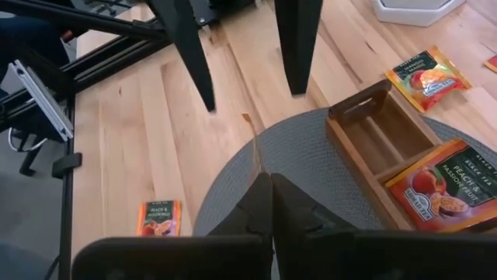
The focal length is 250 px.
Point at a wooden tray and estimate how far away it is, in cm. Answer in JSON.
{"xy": [382, 137], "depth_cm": 29.5}
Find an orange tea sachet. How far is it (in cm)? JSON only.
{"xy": [427, 77], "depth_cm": 30.6}
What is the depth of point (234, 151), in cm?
35.5
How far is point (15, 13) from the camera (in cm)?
36.8
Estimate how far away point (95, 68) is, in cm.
50.4
